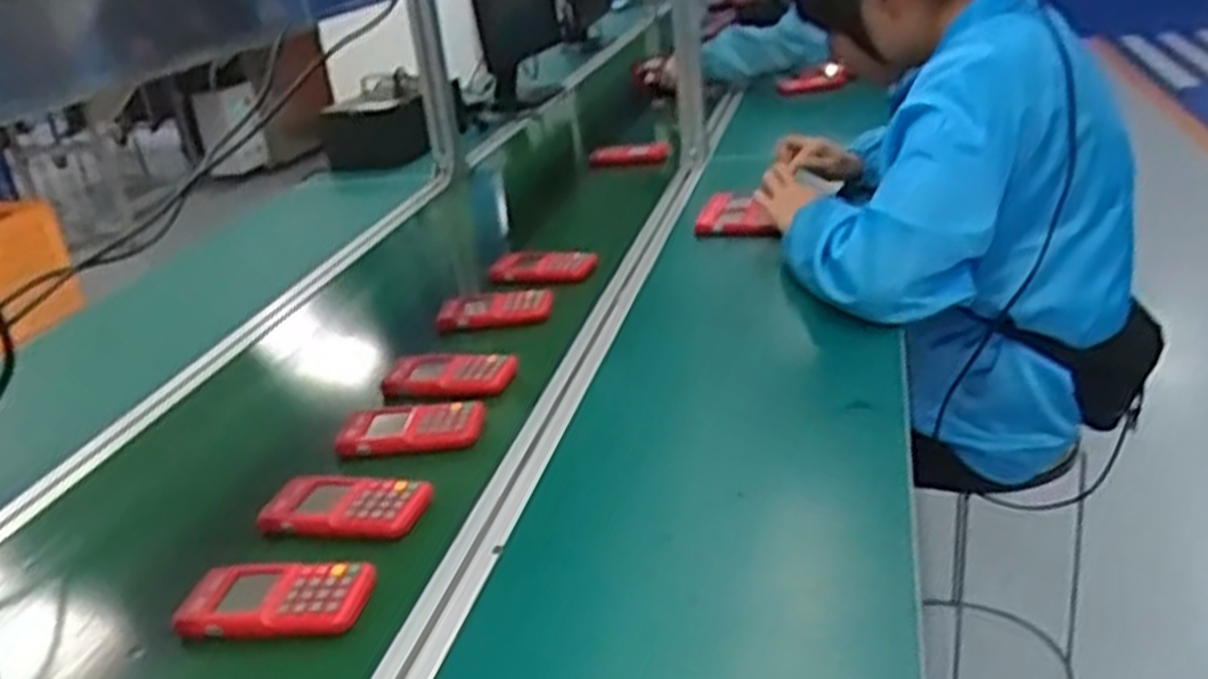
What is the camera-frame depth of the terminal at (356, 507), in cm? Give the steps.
Opposite edges: (265, 504), (424, 512)
True size across the view: about 12.8 cm
Size in pixels = sqrt((424 - 265)^2 + (512 - 504)^2) = 159 px
Focal length: about 1030 px
Distance = focal length * true size / size in pixels = 1030 * 12.8 / 159 = 82.9 cm
